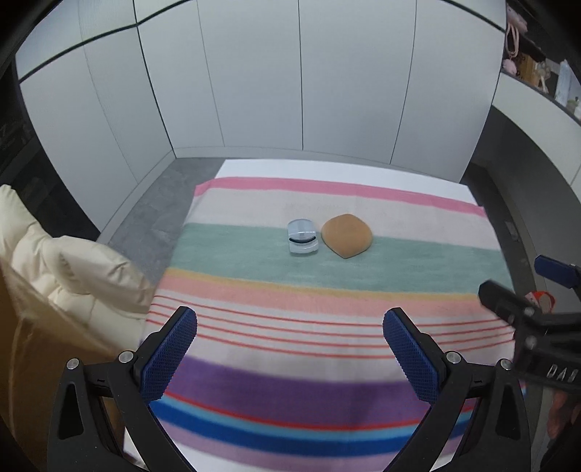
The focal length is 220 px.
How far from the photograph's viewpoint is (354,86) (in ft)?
2.496

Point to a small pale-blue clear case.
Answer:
(303, 237)

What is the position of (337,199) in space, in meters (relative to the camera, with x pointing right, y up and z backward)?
(0.079, 0.074, -0.347)

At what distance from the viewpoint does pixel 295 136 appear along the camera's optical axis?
1059mm

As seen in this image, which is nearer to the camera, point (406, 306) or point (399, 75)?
point (406, 306)

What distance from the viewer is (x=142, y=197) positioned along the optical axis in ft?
3.667

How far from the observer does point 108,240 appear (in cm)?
92.4

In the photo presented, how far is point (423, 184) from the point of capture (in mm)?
368

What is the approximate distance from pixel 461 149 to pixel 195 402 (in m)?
1.324

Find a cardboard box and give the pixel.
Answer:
(33, 363)

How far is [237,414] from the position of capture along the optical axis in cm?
17.6

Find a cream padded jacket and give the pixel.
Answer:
(73, 265)

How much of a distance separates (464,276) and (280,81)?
1.023 metres

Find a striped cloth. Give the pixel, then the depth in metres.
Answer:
(326,291), 0.257 metres

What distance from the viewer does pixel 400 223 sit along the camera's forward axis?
314 mm

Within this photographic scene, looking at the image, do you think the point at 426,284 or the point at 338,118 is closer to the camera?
the point at 426,284

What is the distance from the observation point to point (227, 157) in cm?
127.2

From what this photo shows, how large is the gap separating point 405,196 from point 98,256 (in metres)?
0.493

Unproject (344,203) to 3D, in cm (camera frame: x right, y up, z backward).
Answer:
(8.8, 6.6, -34.1)

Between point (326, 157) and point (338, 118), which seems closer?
point (338, 118)

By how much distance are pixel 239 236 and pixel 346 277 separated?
0.518ft
